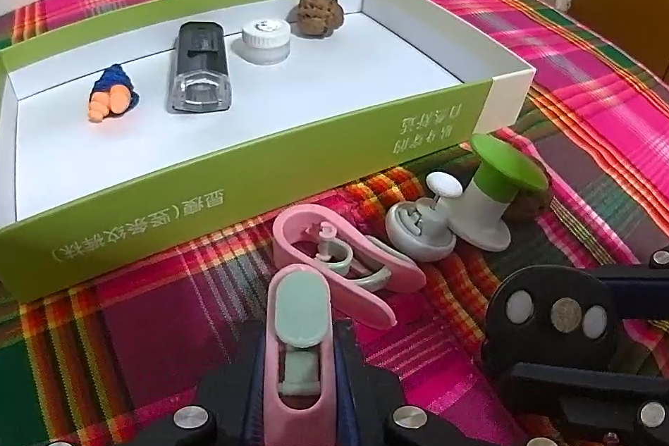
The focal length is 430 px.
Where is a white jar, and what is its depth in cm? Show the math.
Location: (262, 41)
Endpoints: (242, 41), (289, 41)
Size in pixels = 289 - 242 = 47 px
Real size ≈ 2.5 cm
Distance = focal length · real size / size in pixels = 430 · 2.5 / 47 = 22.9 cm
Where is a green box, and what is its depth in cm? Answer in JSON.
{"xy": [227, 196], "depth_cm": 14.1}
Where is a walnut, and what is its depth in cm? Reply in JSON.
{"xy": [321, 12], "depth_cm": 23.1}
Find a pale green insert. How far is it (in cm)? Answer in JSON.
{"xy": [297, 380], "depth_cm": 10.5}
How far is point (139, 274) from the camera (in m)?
0.141
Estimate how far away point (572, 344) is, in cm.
10.8
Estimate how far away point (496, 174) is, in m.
0.133
